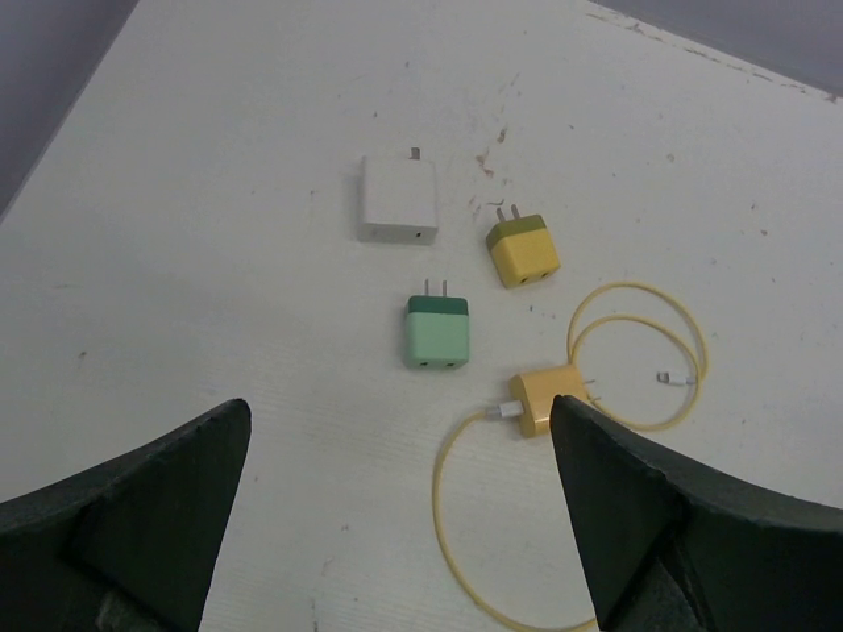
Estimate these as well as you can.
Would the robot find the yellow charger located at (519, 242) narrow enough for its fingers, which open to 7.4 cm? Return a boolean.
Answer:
true
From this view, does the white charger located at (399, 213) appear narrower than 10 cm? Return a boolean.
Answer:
true
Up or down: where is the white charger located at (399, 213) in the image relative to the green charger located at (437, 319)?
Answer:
up
